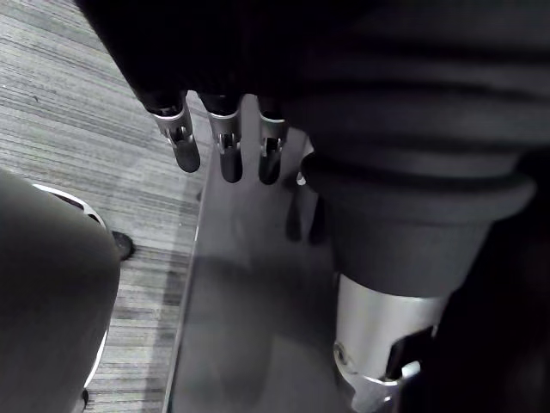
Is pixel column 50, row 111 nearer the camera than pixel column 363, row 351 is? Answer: No.
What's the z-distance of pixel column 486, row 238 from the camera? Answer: About 7.9 cm.
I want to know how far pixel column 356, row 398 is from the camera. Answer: About 8.1 cm.
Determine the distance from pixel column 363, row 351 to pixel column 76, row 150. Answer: About 59.7 cm.
